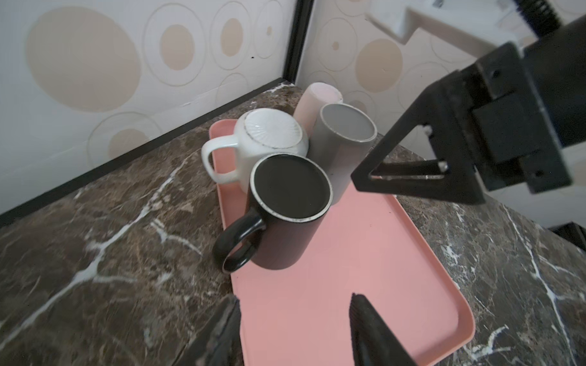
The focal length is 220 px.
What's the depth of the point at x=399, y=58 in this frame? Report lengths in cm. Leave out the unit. 46.7
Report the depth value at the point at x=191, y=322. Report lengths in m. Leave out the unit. 0.201
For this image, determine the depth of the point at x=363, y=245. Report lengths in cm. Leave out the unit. 29.3
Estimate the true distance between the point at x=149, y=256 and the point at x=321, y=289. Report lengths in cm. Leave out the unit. 18.8
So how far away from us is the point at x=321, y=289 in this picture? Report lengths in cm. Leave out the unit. 24.3
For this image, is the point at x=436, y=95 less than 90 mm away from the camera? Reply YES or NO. NO
